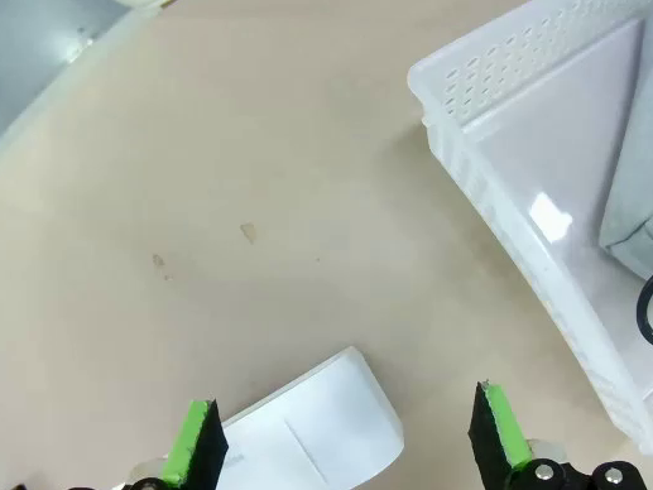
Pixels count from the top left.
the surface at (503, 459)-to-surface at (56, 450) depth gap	6 inches
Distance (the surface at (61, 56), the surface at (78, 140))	51 inches
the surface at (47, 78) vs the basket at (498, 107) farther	The surface at (47, 78)
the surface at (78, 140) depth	11 inches
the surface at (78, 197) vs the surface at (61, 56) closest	The surface at (78, 197)
